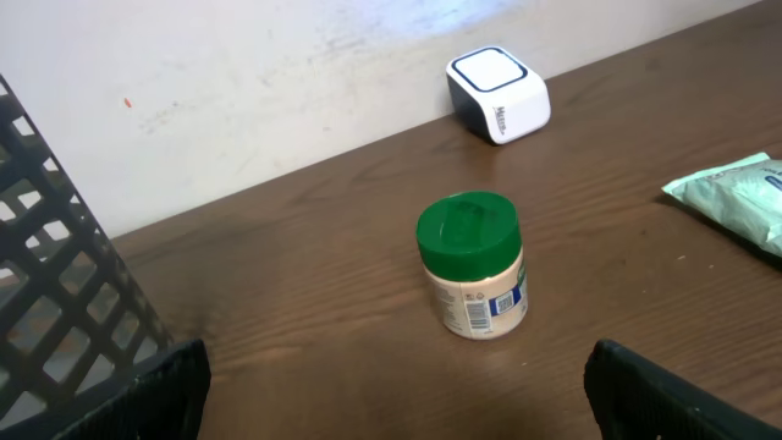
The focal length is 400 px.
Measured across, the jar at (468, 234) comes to 61 mm.
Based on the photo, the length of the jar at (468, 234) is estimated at 101 mm.
